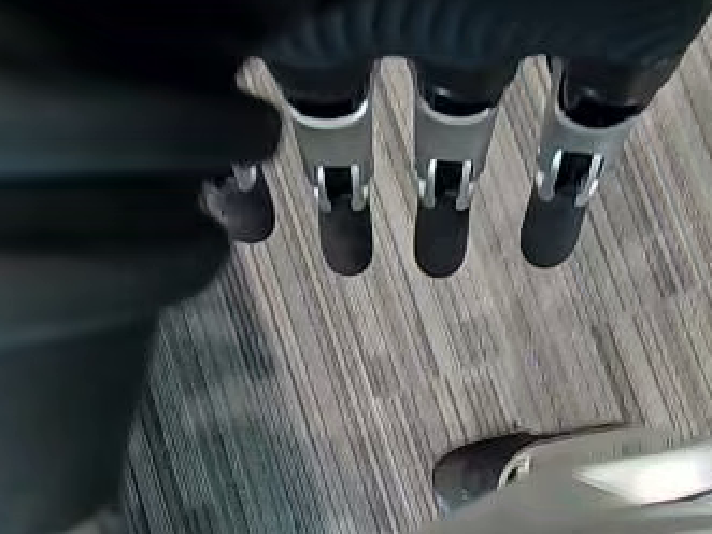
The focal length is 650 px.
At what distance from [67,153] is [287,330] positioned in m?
0.546

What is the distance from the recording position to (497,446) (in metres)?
0.511

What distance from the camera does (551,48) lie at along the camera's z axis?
9.0 centimetres

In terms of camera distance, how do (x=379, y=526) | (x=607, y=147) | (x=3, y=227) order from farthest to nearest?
(x=379, y=526)
(x=607, y=147)
(x=3, y=227)

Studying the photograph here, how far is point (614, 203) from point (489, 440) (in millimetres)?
231

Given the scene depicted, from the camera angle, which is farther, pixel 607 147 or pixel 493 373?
pixel 493 373

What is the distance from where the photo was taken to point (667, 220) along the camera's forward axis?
0.564 metres

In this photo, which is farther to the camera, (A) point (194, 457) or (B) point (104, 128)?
(A) point (194, 457)

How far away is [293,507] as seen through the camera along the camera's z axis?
21.64 inches

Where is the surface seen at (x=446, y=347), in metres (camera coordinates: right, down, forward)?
(0.079, 0.071, 0.564)

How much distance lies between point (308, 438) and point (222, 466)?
0.083 m

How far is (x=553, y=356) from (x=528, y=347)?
23 millimetres

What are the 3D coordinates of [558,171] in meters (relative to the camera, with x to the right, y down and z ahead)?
(0.047, -0.022, 0.156)

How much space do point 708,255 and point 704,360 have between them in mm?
90

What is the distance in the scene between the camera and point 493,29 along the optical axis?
3.33 inches

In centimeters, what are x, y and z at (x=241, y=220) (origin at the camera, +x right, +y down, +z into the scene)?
(-2.9, -1.1, 17.4)

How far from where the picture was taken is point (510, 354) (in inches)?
21.83

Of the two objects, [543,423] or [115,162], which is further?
[543,423]

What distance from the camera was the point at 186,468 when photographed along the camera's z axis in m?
0.572

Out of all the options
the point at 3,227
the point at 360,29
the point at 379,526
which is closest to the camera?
the point at 3,227

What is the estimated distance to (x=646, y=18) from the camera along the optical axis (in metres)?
0.086

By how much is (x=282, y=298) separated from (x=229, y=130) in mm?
542

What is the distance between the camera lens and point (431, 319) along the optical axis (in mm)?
572
